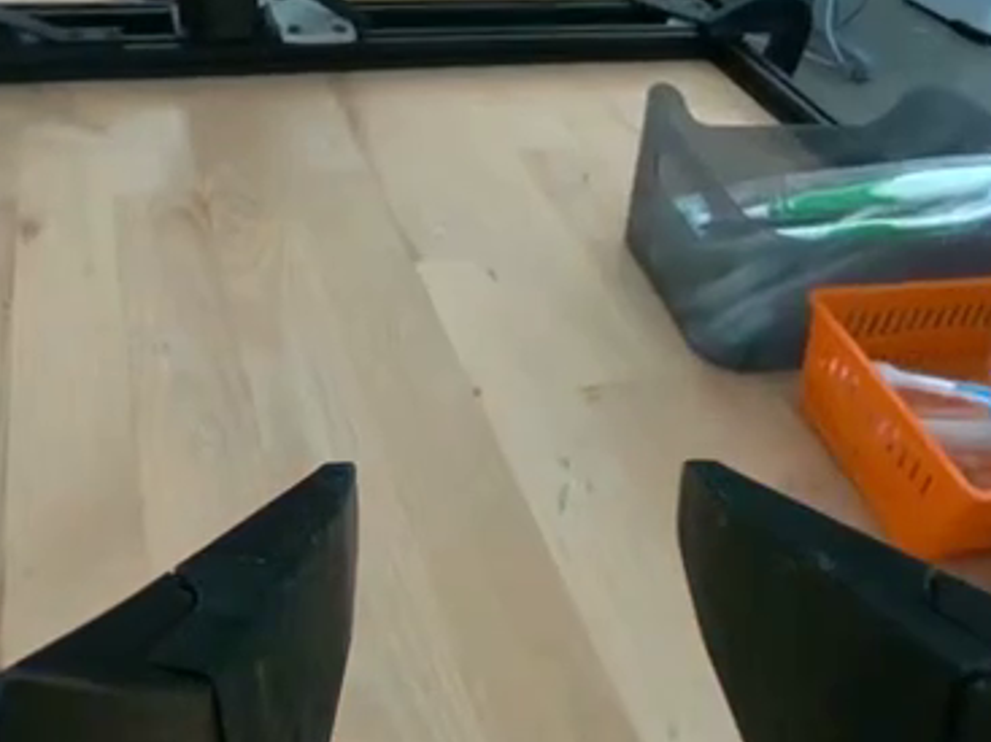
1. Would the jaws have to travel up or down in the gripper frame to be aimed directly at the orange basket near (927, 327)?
down
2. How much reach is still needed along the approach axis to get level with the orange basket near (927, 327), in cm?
27.4 cm
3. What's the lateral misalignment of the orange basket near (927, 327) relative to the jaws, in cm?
right: 21.2 cm
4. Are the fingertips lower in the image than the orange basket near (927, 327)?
yes
